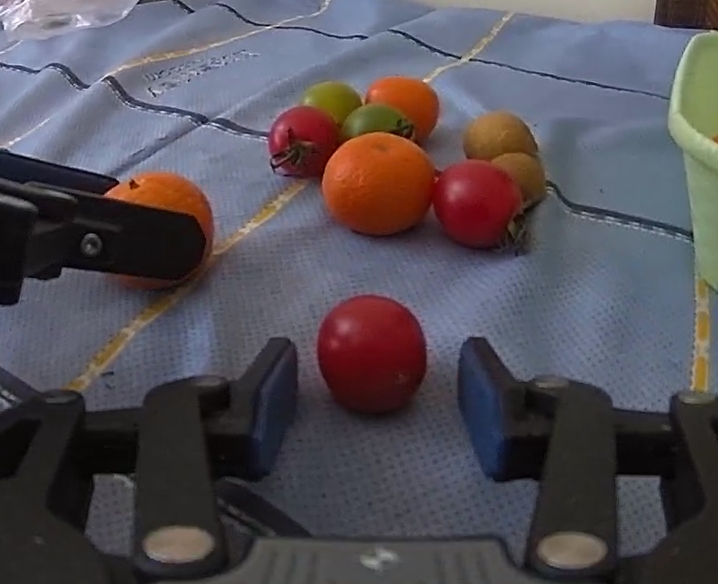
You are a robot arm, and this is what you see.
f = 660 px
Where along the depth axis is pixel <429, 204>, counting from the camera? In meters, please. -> 0.220 m
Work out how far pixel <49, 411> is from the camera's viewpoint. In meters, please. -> 0.085 m
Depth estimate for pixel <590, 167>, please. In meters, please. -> 0.261 m
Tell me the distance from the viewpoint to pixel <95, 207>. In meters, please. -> 0.153 m
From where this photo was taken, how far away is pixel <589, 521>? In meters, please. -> 0.064 m
